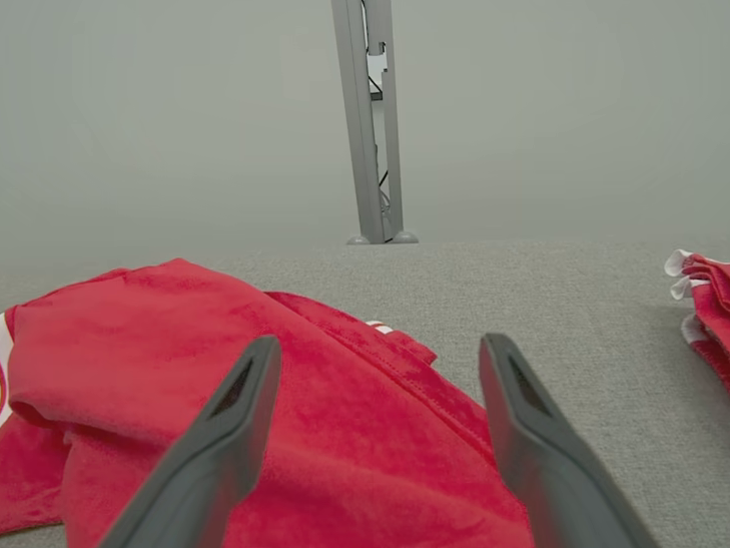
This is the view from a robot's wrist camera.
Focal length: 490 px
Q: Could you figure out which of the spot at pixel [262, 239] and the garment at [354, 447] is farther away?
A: The spot at pixel [262, 239] is further away.
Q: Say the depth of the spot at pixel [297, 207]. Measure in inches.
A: That's 30.0 inches.
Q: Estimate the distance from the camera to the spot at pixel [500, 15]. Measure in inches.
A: About 24.1 inches.
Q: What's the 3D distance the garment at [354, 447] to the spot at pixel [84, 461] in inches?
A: 4.4 inches
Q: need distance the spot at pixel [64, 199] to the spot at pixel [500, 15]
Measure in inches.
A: 27.1 inches
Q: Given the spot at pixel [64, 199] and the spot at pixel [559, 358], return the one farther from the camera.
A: The spot at pixel [64, 199], by depth.
